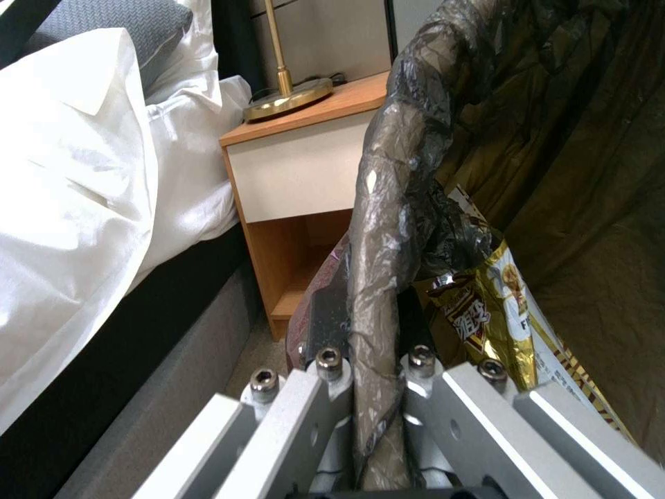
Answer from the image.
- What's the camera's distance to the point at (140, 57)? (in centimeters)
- I'd say 63.7 centimeters.
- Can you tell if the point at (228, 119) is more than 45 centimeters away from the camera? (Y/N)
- Y
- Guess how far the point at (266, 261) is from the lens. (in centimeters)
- Somewhere near 88.9 centimeters.
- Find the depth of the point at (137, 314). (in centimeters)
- 62.5 centimeters from the camera.
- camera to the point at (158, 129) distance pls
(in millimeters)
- Looks like 633 millimeters.
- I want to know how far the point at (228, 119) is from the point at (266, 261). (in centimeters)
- roughly 27.9 centimeters
